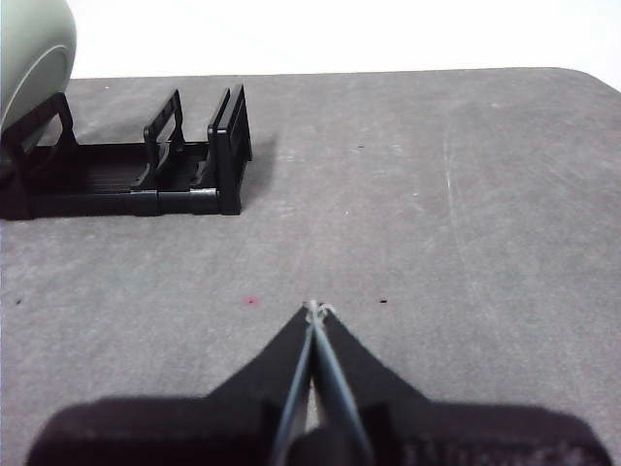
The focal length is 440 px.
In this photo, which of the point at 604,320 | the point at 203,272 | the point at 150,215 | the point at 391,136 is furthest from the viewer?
the point at 391,136

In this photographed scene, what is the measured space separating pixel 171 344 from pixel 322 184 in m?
0.21

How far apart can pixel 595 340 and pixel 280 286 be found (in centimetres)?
19.8

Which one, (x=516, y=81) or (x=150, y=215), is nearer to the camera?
(x=150, y=215)

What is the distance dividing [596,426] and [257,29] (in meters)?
0.66

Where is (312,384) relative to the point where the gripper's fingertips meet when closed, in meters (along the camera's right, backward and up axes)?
(-0.001, 0.010, -0.017)

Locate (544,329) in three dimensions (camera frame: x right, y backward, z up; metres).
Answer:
(0.138, -0.269, -0.060)

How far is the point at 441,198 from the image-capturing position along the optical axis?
15.58 inches

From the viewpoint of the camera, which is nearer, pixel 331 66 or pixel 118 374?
pixel 118 374

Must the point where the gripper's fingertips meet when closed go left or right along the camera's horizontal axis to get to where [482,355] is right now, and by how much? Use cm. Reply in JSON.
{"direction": "right", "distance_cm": 9.5}

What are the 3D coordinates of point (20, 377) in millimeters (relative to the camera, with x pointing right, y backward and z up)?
(-169, -248, -83)

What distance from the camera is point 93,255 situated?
0.34 m

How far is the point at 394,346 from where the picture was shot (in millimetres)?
262

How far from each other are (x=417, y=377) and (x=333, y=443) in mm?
169

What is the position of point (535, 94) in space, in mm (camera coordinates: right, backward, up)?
(300, -609, 190)

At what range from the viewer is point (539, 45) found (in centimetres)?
68.1

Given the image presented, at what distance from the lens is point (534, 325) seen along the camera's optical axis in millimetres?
272

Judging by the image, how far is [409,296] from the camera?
295 millimetres

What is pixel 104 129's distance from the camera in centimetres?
54.6

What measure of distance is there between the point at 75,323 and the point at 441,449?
0.28 m

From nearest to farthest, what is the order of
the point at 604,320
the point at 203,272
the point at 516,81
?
the point at 604,320, the point at 203,272, the point at 516,81

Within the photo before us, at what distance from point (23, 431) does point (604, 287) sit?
357mm

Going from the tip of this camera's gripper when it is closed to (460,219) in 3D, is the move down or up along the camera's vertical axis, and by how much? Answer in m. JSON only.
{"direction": "up", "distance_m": 0.036}

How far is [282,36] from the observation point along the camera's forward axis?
68.8 centimetres

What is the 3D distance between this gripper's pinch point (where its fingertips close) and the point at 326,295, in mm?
166

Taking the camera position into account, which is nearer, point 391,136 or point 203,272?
point 203,272

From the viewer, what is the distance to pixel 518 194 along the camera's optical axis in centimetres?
39.6
